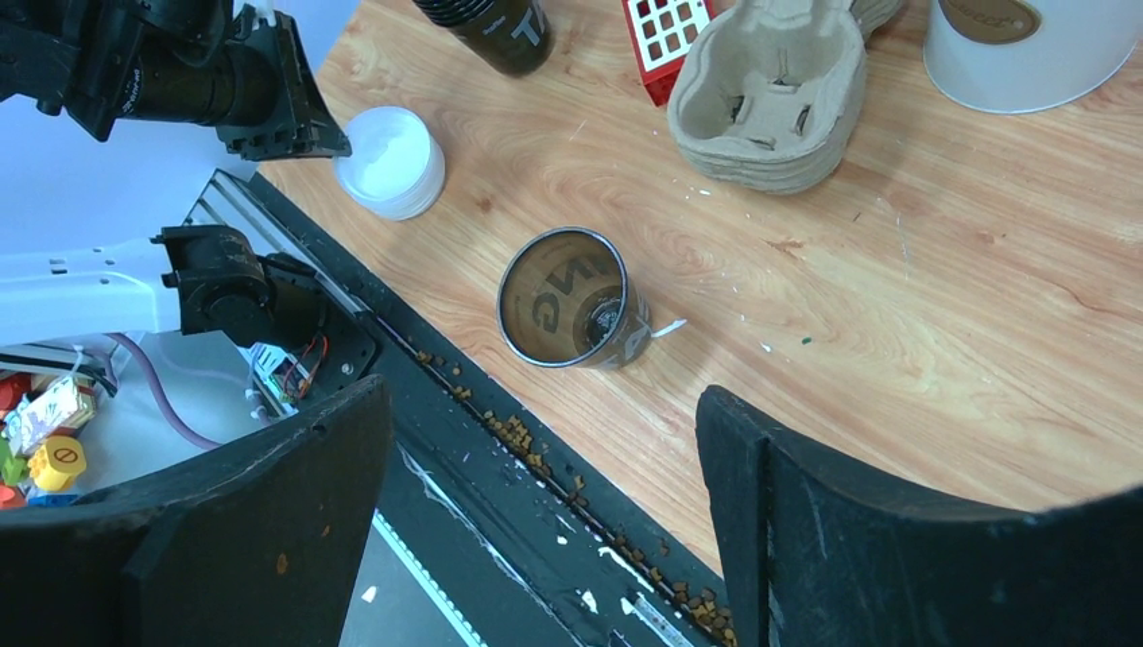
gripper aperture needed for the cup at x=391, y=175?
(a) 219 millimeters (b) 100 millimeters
b
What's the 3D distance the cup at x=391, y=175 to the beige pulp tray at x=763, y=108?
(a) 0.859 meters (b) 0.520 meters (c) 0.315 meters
c
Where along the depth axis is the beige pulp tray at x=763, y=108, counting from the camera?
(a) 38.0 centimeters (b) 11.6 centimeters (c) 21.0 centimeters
a
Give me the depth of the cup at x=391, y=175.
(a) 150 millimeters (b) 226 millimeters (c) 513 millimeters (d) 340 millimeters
c
